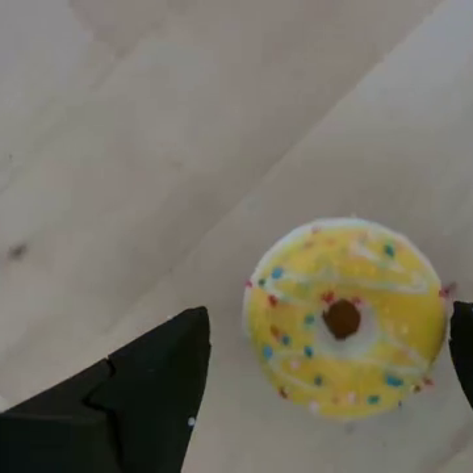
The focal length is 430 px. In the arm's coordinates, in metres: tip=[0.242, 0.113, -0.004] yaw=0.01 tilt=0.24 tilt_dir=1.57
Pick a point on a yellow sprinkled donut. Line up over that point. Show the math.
Yellow sprinkled donut: pixel (344, 319)
Spot straight below the gripper: (325, 314)
Gap right in the picture ≈ 0.004 m
Gap up in the picture ≈ 0.000 m
Picture right, in the arm's axes = (cos(yaw), sin(yaw)) = (cos(0.01), sin(0.01)) = (1.000, 0.010)
Picture up, in the arm's axes = (-sin(yaw), cos(yaw)) = (-0.010, 1.000)
Move = gap right × picture right + gap up × picture up = 0.004 × (1.000, 0.010) + 0.000 × (-0.010, 1.000) = (0.004, 0.000) m
Goal = tip + move = (0.242, 0.113) + (0.004, 0.000) = (0.246, 0.113) m
Distance to move = √(0.004² + 0.000²) = 0.004 m
Lined up already (within 0.02 m)? 0.004 < 0.02, so yes
